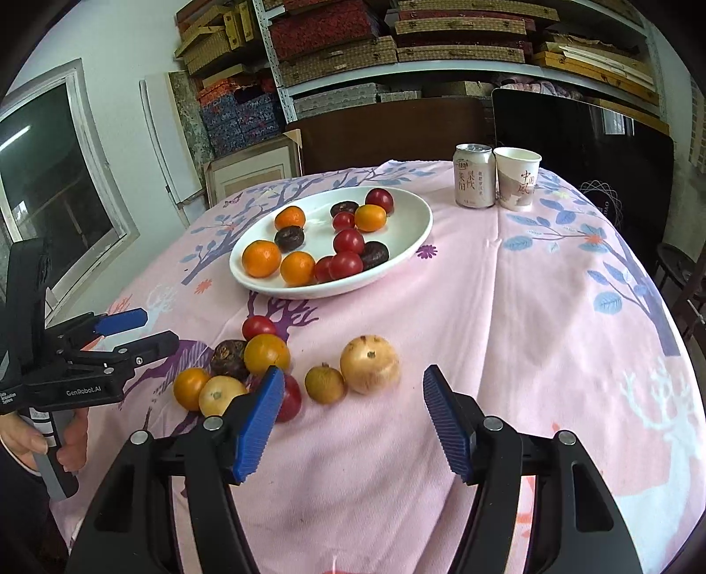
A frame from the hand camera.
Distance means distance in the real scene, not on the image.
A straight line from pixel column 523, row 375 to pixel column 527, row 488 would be 80 mm long.
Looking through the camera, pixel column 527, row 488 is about 106 mm away.
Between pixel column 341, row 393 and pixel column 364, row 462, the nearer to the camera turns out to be pixel column 364, row 462.
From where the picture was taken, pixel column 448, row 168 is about 491 mm away.
